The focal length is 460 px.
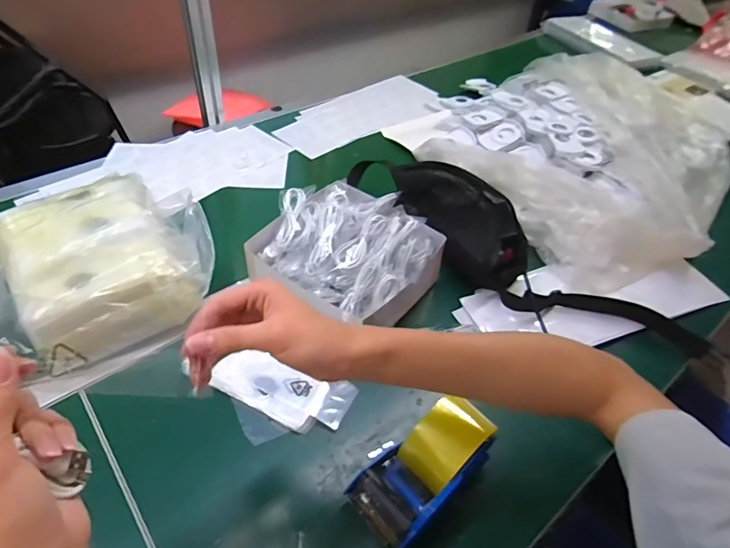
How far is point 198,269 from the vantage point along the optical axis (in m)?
0.599

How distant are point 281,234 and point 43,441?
1.302 ft

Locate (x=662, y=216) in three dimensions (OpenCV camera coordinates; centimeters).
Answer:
(49.1, -9.5, 77.8)

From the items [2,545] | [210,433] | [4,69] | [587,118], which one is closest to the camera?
[2,545]

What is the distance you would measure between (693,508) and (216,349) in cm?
33.6

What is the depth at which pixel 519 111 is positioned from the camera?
974mm

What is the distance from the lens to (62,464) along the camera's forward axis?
0.272m

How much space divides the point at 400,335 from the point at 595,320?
44.4 cm

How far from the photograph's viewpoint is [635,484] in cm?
34.7

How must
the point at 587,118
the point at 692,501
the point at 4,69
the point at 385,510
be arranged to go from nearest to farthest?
the point at 692,501, the point at 385,510, the point at 587,118, the point at 4,69

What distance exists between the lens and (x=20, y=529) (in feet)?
0.767

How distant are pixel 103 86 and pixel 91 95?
550 millimetres

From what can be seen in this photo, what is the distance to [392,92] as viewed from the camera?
3.837 ft

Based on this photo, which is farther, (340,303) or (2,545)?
(340,303)

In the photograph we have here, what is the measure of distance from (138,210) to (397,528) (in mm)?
485

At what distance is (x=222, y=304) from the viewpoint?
34.1cm

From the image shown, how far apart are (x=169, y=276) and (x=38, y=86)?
102.7 cm

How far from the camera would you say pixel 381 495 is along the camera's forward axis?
0.453m

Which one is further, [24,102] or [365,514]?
[24,102]

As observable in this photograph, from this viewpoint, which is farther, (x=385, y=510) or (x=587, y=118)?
(x=587, y=118)

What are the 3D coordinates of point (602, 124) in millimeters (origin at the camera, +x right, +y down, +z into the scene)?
(471, -298, 932)

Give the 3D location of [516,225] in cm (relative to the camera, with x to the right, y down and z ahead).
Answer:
(22.7, -7.2, 70.0)

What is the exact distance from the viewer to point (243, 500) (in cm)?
51.9
